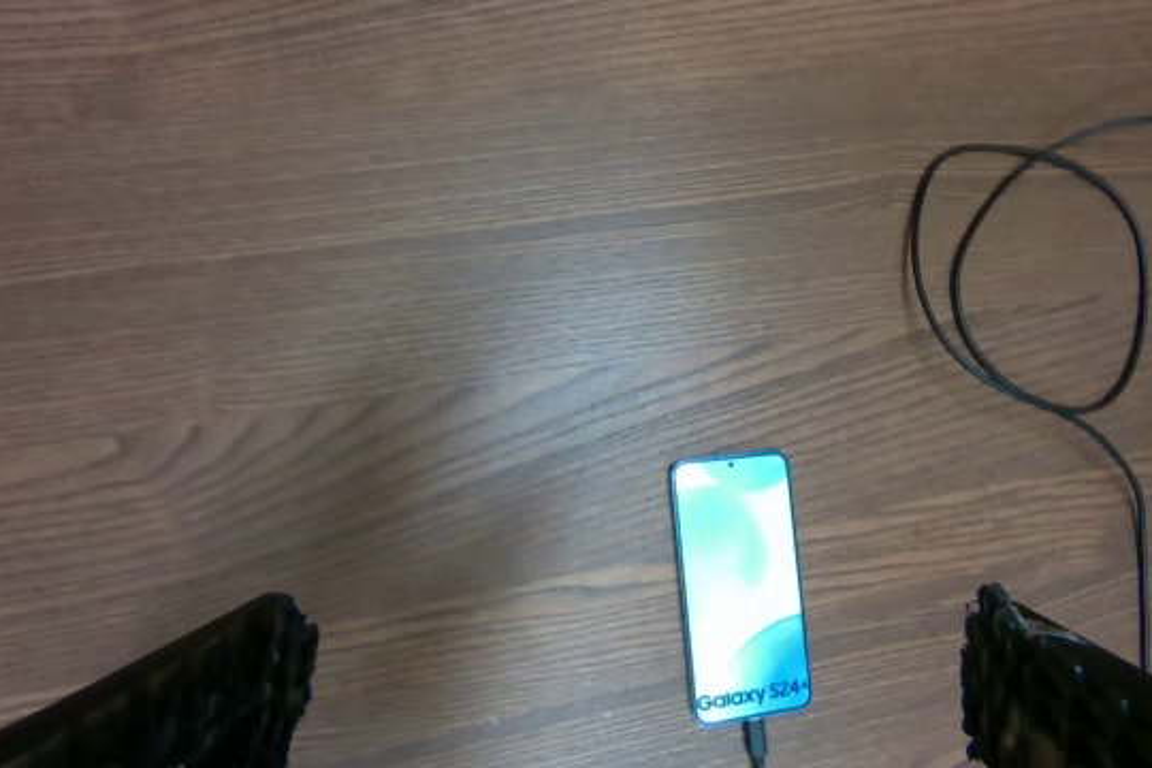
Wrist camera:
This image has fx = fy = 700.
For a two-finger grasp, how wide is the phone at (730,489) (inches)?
Best guess: 3.0 in.

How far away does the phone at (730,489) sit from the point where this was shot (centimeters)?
The camera is 42.4 cm from the phone at (730,489).

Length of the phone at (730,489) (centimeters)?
I make the phone at (730,489) about 15.7 cm.

